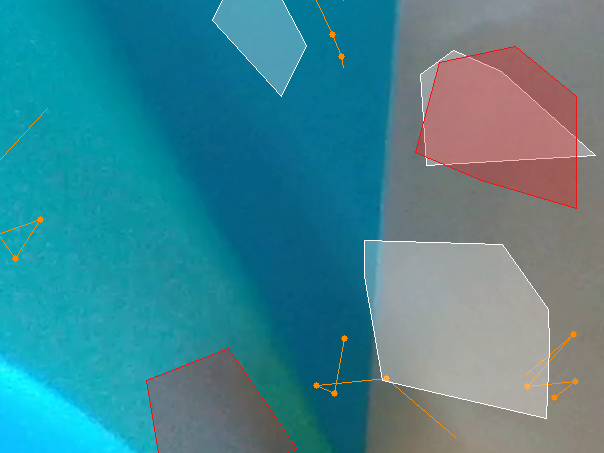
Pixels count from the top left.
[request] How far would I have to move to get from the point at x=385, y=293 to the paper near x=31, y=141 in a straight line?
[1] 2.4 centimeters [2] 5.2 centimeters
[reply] [2] 5.2 centimeters
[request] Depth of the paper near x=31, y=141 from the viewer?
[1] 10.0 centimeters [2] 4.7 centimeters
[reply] [1] 10.0 centimeters
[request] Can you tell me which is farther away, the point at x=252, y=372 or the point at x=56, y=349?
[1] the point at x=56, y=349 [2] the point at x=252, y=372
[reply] [1] the point at x=56, y=349
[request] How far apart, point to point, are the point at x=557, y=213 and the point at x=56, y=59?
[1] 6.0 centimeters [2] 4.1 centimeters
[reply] [1] 6.0 centimeters
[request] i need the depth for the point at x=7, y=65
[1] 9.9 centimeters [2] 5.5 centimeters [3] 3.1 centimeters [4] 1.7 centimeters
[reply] [1] 9.9 centimeters
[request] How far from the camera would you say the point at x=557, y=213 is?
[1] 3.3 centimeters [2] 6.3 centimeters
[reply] [2] 6.3 centimeters
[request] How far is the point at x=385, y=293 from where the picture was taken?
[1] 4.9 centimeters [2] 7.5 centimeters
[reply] [2] 7.5 centimeters
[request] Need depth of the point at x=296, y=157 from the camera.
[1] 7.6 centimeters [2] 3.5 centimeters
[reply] [1] 7.6 centimeters
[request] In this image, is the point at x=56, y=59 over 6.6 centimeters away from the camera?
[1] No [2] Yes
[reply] [2] Yes
